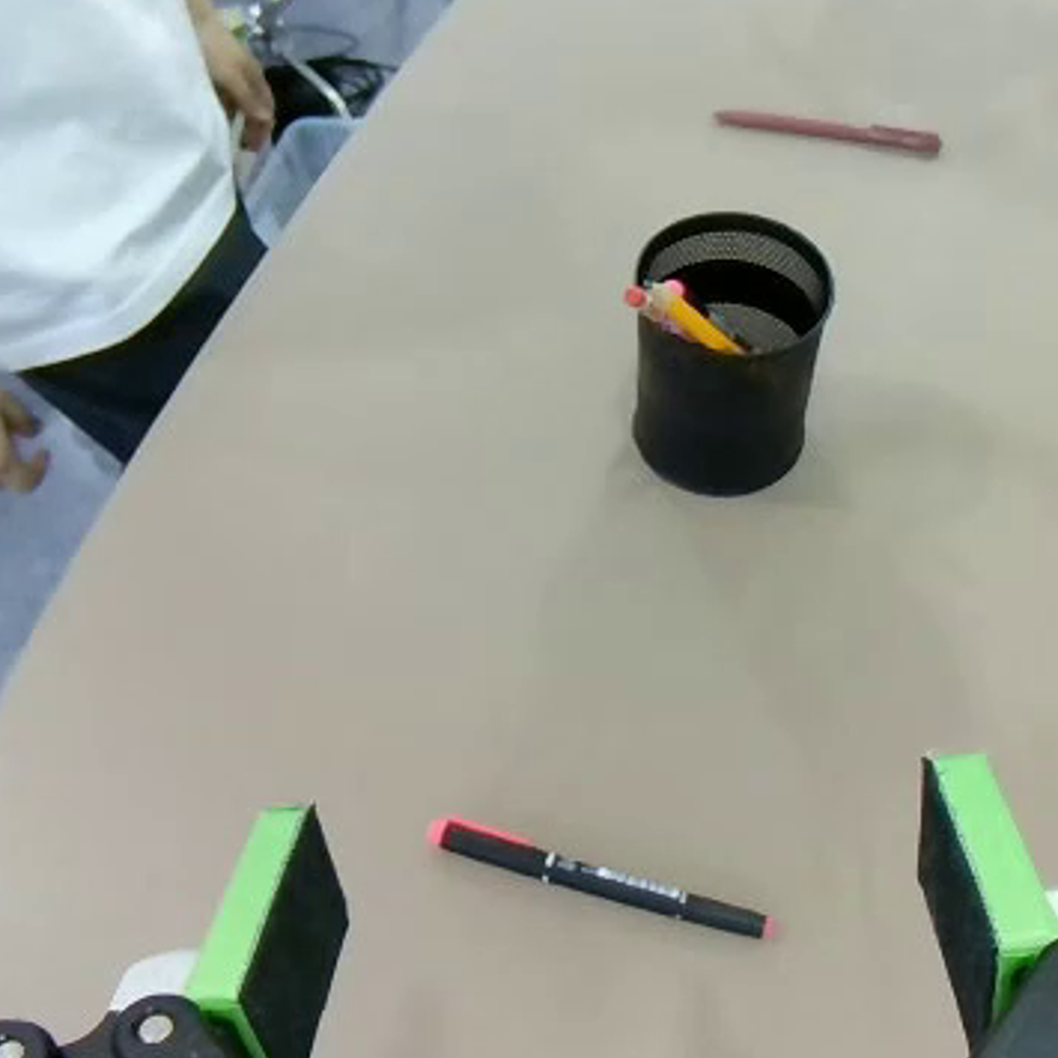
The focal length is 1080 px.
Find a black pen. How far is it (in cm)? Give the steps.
Pixel: (600, 877)
Endpoints: (432, 829), (768, 934)
Apparent size = sqrt((768 - 432)**2 + (934 - 829)**2) = 352 px
Real size ~ 13.5 cm
Distance from the camera = focal length * real size / apparent size = 1080 * 13.5 / 352 = 41.4 cm
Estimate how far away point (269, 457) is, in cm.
51.7
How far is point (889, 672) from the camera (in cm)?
44.7
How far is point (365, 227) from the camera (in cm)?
60.3
